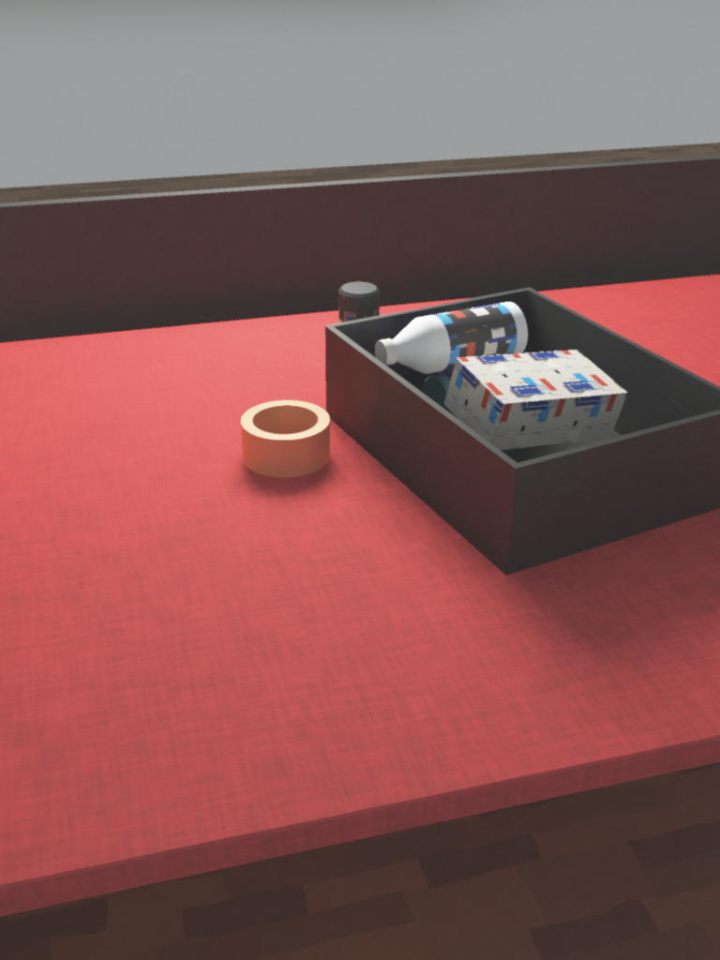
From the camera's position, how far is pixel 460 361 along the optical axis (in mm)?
1182

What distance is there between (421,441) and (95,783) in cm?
51.0

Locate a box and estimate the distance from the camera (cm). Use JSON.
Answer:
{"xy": [534, 398], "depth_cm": 114.4}

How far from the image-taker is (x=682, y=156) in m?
6.011

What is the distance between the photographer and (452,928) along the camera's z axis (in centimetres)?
168.1

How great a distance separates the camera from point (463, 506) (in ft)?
3.708

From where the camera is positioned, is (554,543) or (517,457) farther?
(517,457)

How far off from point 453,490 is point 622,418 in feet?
0.997

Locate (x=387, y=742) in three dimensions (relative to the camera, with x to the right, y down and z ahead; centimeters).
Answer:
(2.2, 20.9, 88.0)

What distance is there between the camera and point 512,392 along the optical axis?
1.146 metres

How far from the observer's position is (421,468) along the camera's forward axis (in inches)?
47.01

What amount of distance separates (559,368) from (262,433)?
33.7cm

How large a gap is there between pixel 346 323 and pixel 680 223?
0.823 meters

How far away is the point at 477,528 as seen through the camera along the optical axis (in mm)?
1114

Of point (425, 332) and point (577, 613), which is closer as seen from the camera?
point (577, 613)

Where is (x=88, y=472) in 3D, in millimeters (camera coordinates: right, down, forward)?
(-309, -9, 1262)

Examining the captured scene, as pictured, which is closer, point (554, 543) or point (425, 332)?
point (554, 543)

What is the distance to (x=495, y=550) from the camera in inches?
43.03
